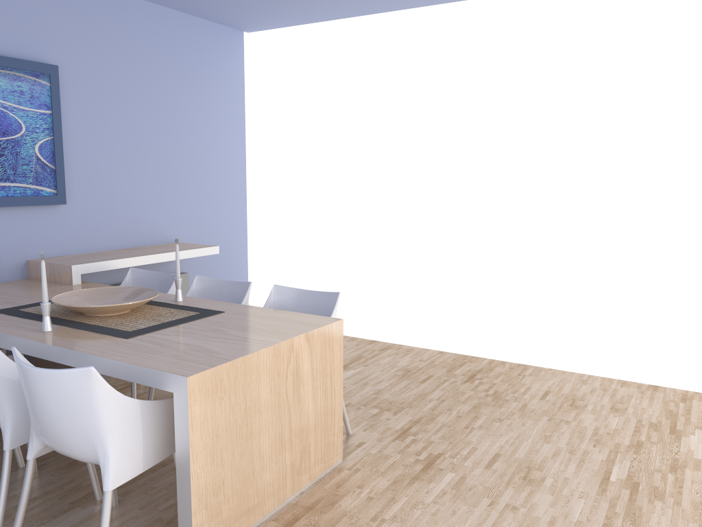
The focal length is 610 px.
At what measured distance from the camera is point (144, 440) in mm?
2099

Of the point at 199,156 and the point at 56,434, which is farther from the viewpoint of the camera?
the point at 199,156

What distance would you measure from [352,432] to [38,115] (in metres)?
2.79

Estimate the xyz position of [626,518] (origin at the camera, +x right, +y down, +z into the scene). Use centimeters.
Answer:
(114, 105, 251)

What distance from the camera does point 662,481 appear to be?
282 cm

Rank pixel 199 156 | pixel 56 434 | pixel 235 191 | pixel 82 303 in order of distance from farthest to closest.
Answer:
pixel 235 191 → pixel 199 156 → pixel 82 303 → pixel 56 434

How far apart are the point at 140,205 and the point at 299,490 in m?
2.86

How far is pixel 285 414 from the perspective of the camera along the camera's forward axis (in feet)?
8.34

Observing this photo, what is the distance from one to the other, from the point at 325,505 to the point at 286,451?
290 millimetres

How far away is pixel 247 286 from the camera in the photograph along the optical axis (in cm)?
349

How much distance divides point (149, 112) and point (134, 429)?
327 cm

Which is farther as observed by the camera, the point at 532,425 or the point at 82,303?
the point at 532,425

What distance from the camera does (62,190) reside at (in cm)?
406

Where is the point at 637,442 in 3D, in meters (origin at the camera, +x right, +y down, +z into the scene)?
(1.53, 0.95, 3.23)

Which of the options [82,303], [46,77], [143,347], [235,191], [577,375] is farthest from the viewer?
[235,191]

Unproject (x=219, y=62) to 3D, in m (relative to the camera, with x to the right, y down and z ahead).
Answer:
(-1.15, -1.75, 5.31)

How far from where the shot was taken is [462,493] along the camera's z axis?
270 centimetres

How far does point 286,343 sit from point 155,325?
0.65 meters

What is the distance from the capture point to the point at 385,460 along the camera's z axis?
3005 mm

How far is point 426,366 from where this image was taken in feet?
14.8

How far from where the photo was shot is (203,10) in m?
4.86

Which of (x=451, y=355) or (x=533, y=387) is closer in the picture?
(x=533, y=387)

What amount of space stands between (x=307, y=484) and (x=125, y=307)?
1.17 meters
